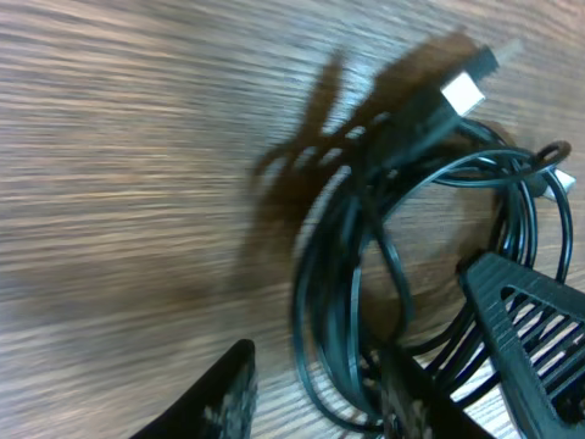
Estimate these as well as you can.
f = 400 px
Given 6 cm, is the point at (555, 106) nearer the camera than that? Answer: No
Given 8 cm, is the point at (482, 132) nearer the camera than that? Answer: No
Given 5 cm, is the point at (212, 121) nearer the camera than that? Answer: No
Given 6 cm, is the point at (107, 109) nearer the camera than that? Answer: No
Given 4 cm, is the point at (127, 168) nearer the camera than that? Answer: No
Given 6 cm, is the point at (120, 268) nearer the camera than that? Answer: No
